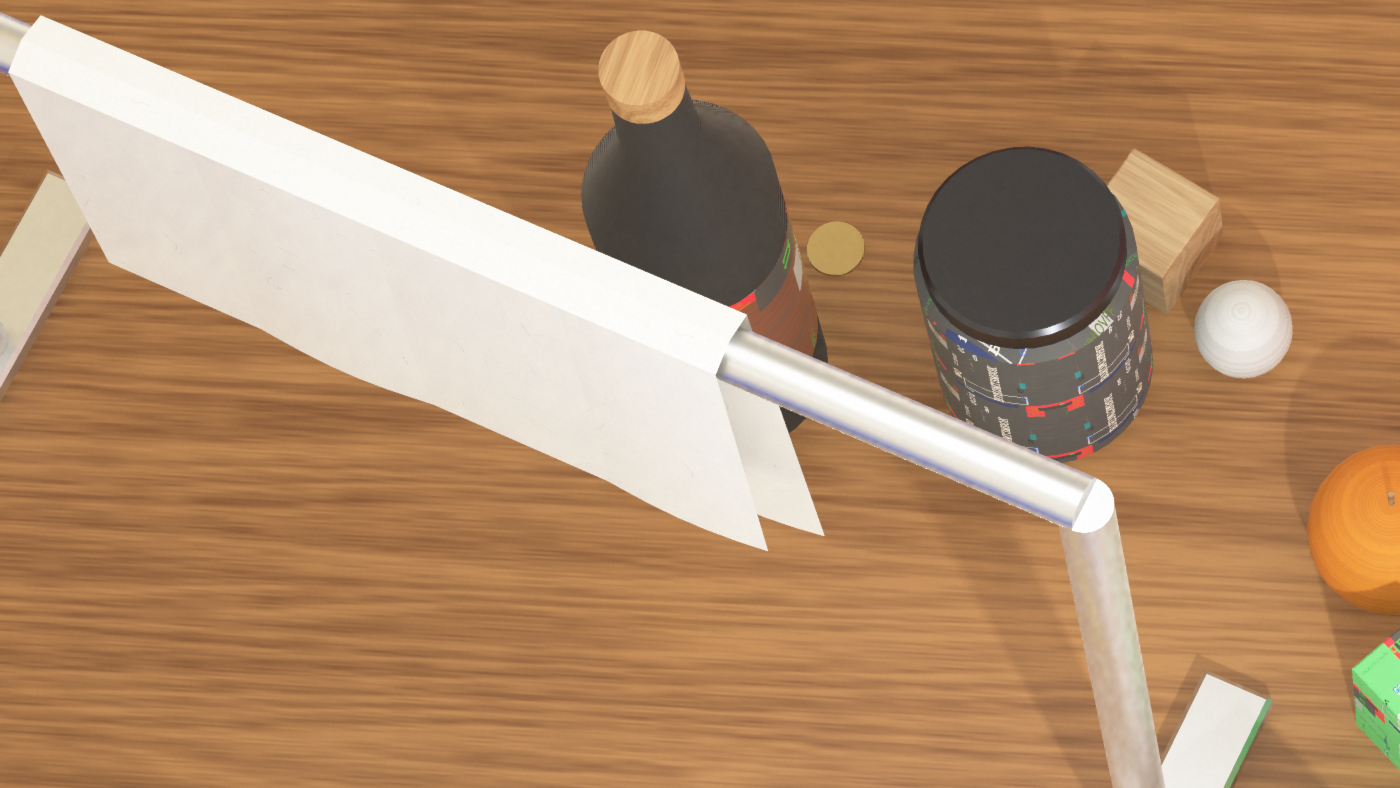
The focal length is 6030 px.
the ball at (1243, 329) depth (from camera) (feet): 8.0
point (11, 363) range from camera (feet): 8.3
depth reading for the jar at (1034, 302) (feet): 7.7
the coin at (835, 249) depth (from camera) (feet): 8.2
